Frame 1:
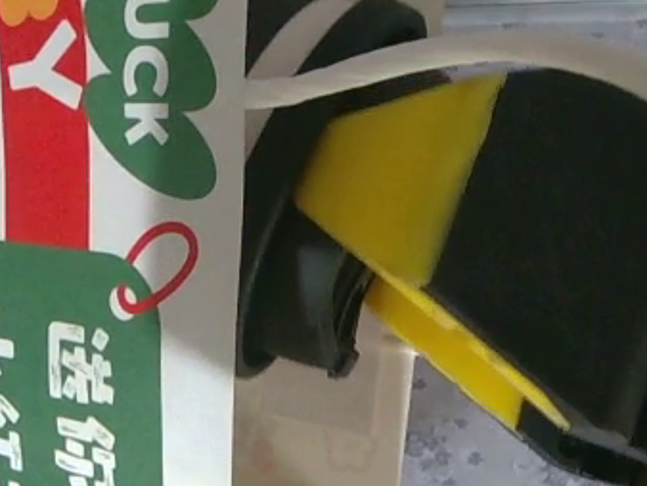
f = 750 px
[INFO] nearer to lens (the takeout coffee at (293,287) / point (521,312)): Point (521,312).
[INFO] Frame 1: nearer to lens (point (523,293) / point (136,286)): Point (523,293).
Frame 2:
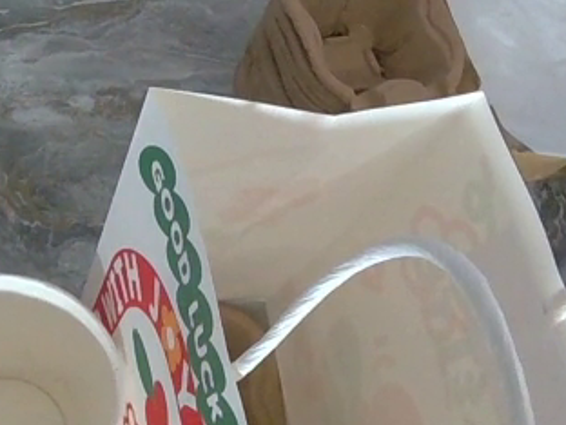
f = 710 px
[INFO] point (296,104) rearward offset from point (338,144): 7 inches.
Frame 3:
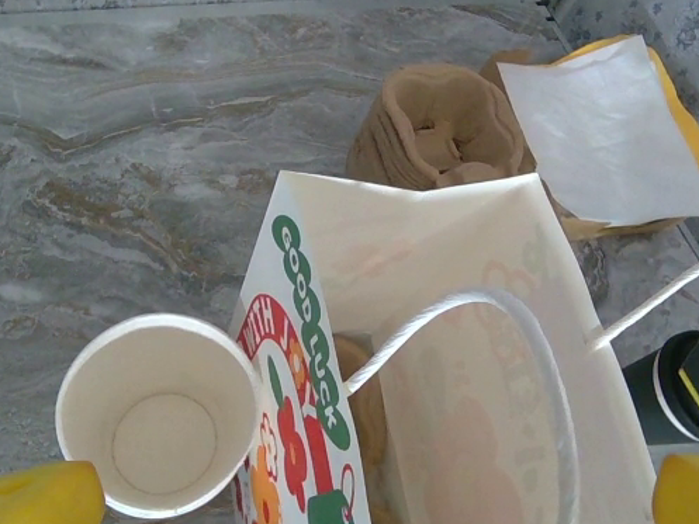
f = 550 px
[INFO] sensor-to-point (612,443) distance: 8 inches.
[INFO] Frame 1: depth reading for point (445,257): 4 inches.
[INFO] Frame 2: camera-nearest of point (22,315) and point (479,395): Point (479,395).
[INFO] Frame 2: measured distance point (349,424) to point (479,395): 4 inches.
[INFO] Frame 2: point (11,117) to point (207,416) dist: 14 inches.
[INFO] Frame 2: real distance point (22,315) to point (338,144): 6 inches.
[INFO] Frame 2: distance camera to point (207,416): 7 inches.
